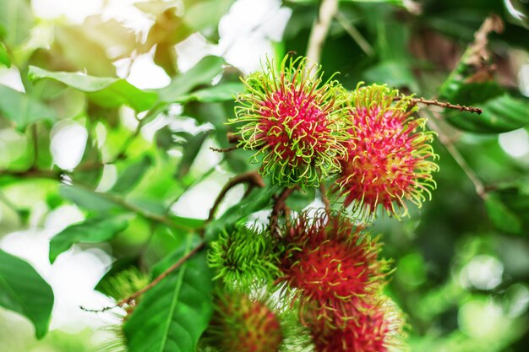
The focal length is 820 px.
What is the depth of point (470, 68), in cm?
47.5
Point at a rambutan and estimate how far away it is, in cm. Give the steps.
Position in the image: (385, 154)
Edges: (384, 86), (389, 213)
Size in pixels = √((389 − 384)² + (213 − 86)²) = 127 px
Physical size ≈ 6.2 cm
Depth = focal length × physical size ÷ size in pixels = 820 × 6.2 ÷ 127 = 40.0 cm
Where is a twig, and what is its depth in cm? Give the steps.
Position in the image: (151, 284)
Edges: (84, 311), (204, 246)
Size in pixels = √((204 − 84)² + (311 − 246)²) = 136 px
Physical size ≈ 6.9 cm
Depth = focal length × physical size ÷ size in pixels = 820 × 6.9 ÷ 136 = 41.6 cm
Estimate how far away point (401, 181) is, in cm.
39.8
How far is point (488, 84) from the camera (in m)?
0.474
